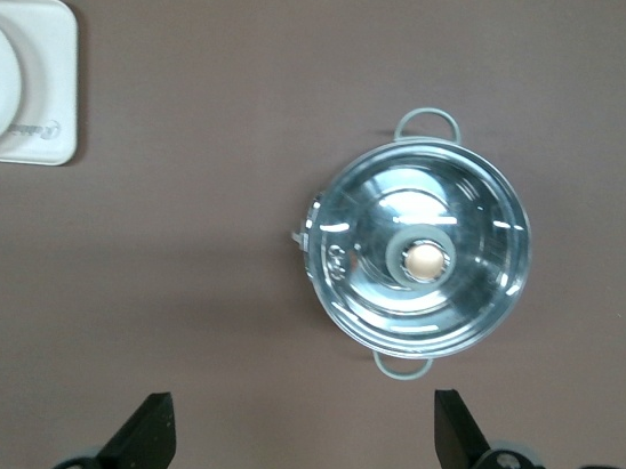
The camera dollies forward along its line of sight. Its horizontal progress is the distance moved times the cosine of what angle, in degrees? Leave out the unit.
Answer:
81
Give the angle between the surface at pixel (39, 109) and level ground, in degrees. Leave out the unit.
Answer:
0
